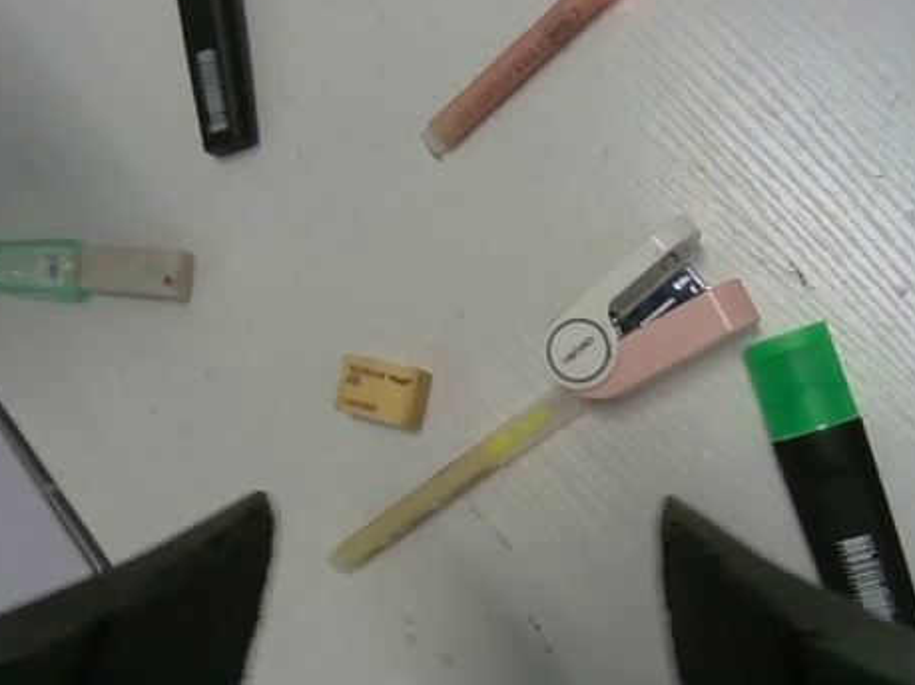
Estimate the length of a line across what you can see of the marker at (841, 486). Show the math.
Actual size ≈ 2.6 cm
Endpoints: (794, 503), (877, 475)
Size in the image = √((877 − 794)² + (503 − 475)²) = 88 px
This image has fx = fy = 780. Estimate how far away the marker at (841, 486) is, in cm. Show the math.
Depth = focal length × actual size / size in the image = 780 × 2.6 / 88 = 23.0 cm
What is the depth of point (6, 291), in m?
0.372
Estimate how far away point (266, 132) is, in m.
0.323
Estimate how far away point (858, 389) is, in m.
0.249
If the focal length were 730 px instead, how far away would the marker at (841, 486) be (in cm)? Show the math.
Depth = focal length × actual size / size in the image = 730 × 2.6 / 88 = 21.6 cm
